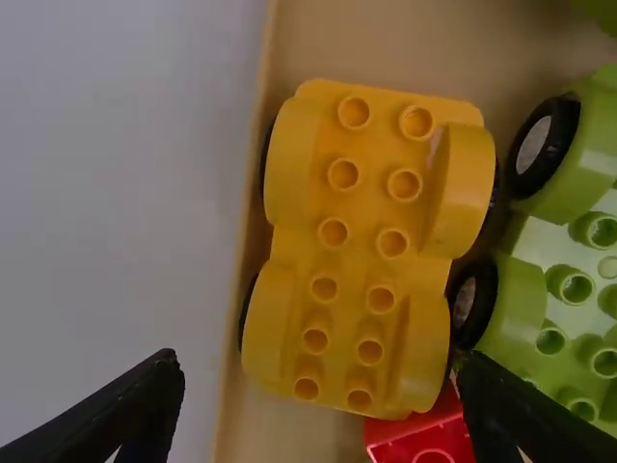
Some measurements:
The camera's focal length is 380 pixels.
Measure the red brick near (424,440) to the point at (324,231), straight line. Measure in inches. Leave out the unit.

2.8

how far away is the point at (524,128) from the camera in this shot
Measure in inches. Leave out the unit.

4.4

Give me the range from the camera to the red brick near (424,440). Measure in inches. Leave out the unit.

4.5

